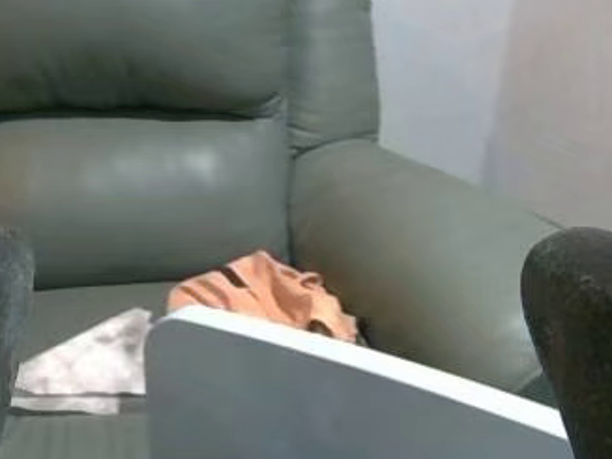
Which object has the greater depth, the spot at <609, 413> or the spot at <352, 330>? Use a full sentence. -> In this photo, of the spot at <609, 413> and the spot at <352, 330>, the more distant one is the spot at <352, 330>.
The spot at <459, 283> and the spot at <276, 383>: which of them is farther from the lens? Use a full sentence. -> Out of the spot at <459, 283> and the spot at <276, 383>, the one further from the camera is the spot at <459, 283>.
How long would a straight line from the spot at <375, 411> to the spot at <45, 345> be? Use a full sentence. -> The direct distance between the spot at <375, 411> and the spot at <45, 345> works out to 0.509 metres.
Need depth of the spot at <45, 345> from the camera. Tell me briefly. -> The spot at <45, 345> is at a depth of 0.874 metres.
